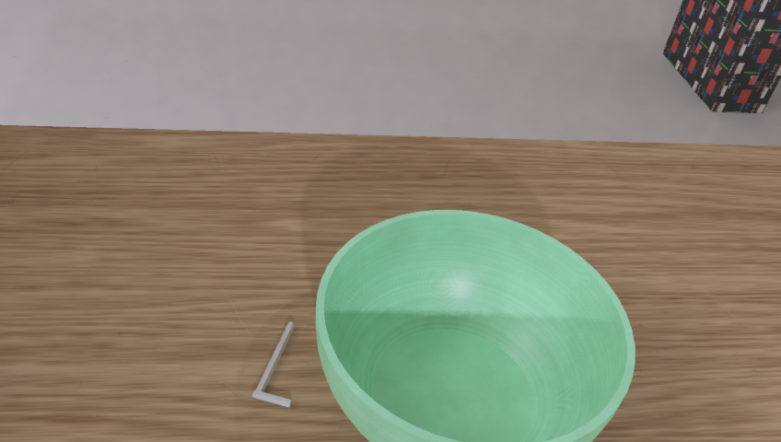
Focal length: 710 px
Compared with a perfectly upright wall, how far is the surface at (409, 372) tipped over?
90°

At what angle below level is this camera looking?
40°

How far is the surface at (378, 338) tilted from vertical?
47°

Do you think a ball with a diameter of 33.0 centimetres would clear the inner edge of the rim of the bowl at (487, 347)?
No

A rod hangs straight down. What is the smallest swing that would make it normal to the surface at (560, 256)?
88°

